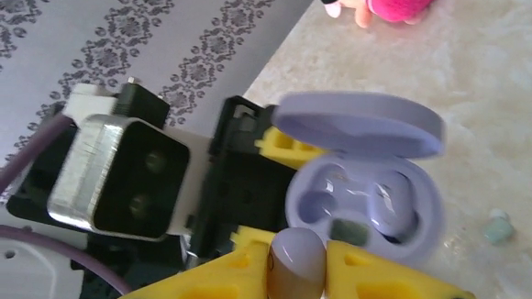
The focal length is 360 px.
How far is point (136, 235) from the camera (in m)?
0.135
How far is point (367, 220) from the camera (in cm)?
12.0
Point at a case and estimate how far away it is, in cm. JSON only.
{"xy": [367, 200], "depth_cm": 12.4}
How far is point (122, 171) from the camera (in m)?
0.128
